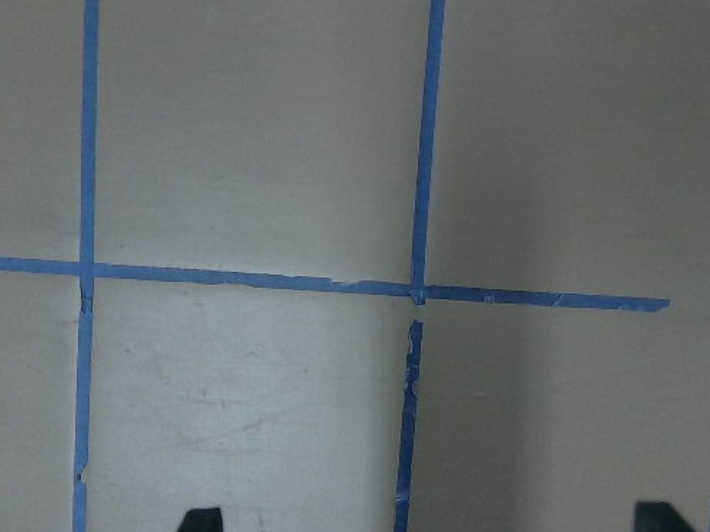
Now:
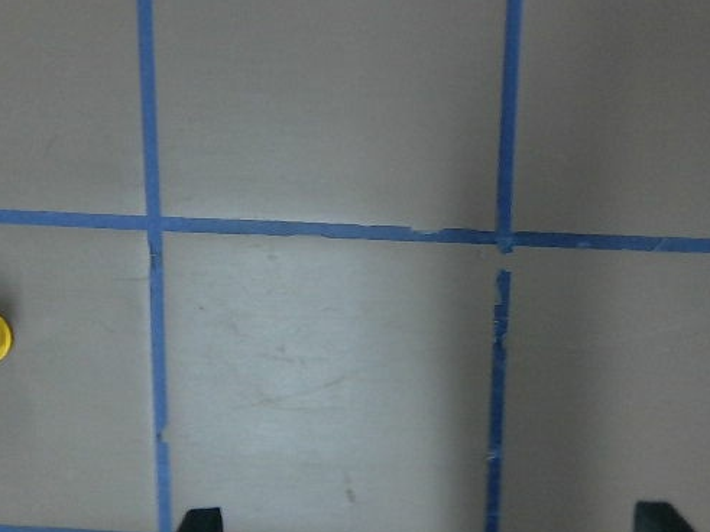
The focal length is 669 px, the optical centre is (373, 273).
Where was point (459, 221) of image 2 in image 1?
[376, 274]
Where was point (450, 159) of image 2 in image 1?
[367, 218]
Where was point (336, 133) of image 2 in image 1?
[262, 190]
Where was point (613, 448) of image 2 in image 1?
[517, 493]
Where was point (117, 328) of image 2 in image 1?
[44, 368]
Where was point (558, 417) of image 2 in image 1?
[466, 462]
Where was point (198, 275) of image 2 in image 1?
[126, 318]
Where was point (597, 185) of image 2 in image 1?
[501, 246]
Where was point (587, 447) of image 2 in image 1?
[493, 492]
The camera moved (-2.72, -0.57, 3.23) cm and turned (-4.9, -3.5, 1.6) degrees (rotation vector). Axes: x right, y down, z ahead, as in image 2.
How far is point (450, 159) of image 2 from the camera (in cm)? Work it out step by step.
Same point in image 1: (367, 218)
Lens distortion: small
Without the rotation = (367, 218) rotated by (4.9, 3.5, -1.6) degrees = (406, 159)
Parallax in x = 406 - 450 = -44 px
Pixels from centre = 406 - 373 = 33 px
Depth = (focal length · move right - pixels from centre · move ahead) / parallax = (669 · (-2.72) - 33 · 3.23) / (-44) = (-1819.68 - 106.59) / (-44) = -1926.27 / (-44) = 43.8 cm
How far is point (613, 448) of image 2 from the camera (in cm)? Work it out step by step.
Same point in image 1: (517, 493)
Lens distortion: small
Without the rotation = (517, 493) rotated by (4.9, 3.5, -1.6) degrees = (562, 429)
Parallax in x = 562 - 613 = -51 px
Pixels from centre = 562 - 373 = 189 px
Depth = (focal length · move right - pixels from centre · move ahead) / parallax = (669 · (-2.72) - 189 · 3.23) / (-51) = (-1819.68 - 610.47) / (-51) = -2430.15 / (-51) = 47.6 cm
